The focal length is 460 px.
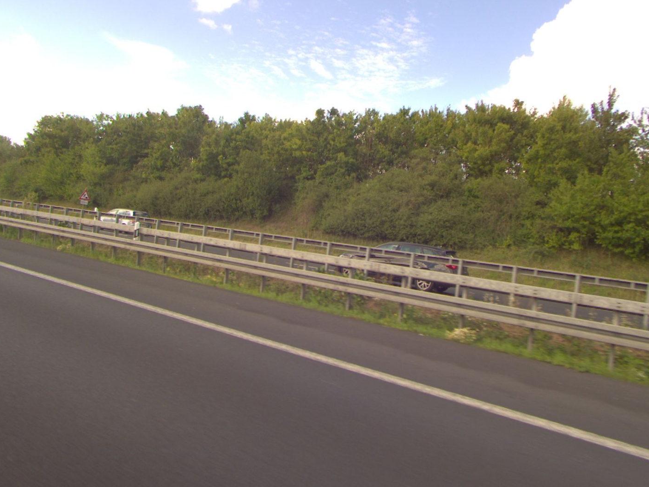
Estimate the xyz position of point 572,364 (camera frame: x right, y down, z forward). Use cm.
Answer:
(409, 192, 741)

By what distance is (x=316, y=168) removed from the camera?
41161mm

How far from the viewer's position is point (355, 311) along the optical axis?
10211 mm

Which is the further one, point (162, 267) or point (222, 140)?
point (222, 140)

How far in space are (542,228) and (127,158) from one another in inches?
1816

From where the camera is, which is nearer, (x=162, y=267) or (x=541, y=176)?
(x=162, y=267)

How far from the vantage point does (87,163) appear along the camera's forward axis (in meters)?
56.6

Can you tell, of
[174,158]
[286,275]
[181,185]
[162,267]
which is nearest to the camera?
[286,275]

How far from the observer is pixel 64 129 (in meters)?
62.3

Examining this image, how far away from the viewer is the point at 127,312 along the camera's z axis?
23.8 ft

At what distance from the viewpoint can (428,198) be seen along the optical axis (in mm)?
32698

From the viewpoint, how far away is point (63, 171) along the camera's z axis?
2244 inches

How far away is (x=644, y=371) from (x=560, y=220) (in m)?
21.0

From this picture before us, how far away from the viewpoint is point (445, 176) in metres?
34.2

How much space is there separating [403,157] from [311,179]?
9.20 metres

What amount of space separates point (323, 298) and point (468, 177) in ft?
100

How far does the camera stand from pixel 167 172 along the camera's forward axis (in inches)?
1957

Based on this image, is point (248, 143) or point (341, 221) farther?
point (248, 143)

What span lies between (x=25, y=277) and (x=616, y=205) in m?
27.4

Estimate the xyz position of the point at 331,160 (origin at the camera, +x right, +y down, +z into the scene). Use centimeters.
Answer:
(64, -762, 4344)

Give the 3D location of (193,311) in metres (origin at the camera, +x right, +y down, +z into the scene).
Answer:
(-2.29, 1.15, 8.08)

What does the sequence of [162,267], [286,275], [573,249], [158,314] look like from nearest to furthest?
[158,314]
[286,275]
[162,267]
[573,249]

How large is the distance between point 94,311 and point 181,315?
1292 mm
